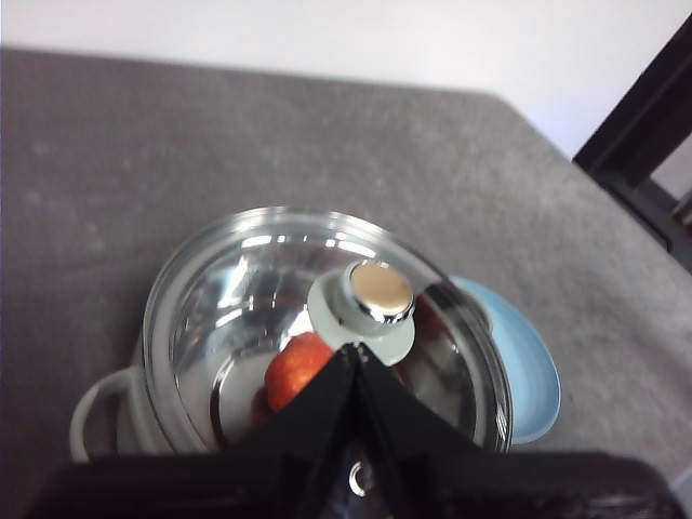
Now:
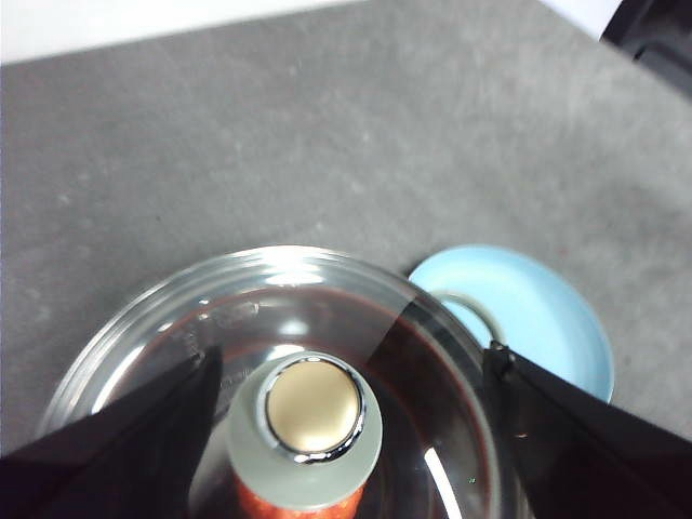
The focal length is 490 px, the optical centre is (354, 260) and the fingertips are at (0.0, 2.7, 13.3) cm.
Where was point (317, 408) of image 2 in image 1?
[382, 291]
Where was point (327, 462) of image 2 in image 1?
[387, 323]
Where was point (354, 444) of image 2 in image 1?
[400, 325]
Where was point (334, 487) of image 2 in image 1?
[385, 350]
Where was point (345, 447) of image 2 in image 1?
[400, 317]
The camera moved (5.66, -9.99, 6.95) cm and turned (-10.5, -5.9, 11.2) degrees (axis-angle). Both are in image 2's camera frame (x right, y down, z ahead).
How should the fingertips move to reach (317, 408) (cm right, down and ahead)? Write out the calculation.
In image 1: (382, 291)
Lens distortion: small
Corrected for the turn = (382, 291) rotated by (10.5, 5.9, -11.2) degrees = (430, 190)
Disparity in y = 190 - 408 = -218 px
Pixels from centre = 190 - 260 = -70 px
Depth = (focal length * move down - pixels from centre * move ahead) / disparity = (490 * (-9.99) - (-70) * 6.95) / (-218) = (-4895.1 - (-486.5)) / (-218) = -4408.6 / (-218) = 20.2 cm
Right of the camera = (x - centre x) * depth / focal length = (317 - 354) * 20.2 / 490 = -1.5 cm
Down from the camera = (y - centre y) * depth / focal length = (408 - 260) * 20.2 / 490 = 6.1 cm
Offset = (right, down, depth) - fingertips = (-1.5, 6.1, 20.2) - (0.0, 2.7, 13.3) = (-1.5, 3.4, 6.9) cm
Would the fingertips close on that exact spot? no
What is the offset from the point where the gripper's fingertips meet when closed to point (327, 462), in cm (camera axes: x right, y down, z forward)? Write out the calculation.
In image 1: (387, 323)
Lens distortion: small
Corrected for the turn = (387, 323) rotated by (10.5, 5.9, -11.2) degrees = (441, 221)
Disparity in y = 221 - 462 = -241 px
Pixels from centre = 221 - 260 = -39 px
Depth = (focal length * move down - pixels from centre * move ahead) / disparity = (490 * (-9.99) - (-39) * 6.95) / (-241) = (-4895.1 - (-271.05)) / (-241) = -4624.05 / (-241) = 19.2 cm
Right of the camera = (x - centre x) * depth / focal length = (327 - 354) * 19.2 / 490 = -1.1 cm
Down from the camera = (y - centre y) * depth / focal length = (462 - 260) * 19.2 / 490 = 7.9 cm
Offset = (right, down, depth) - fingertips = (-1.1, 7.9, 19.2) - (0.0, 2.7, 13.3) = (-1.1, 5.2, 5.9) cm
Would the fingertips close on that exact spot? no
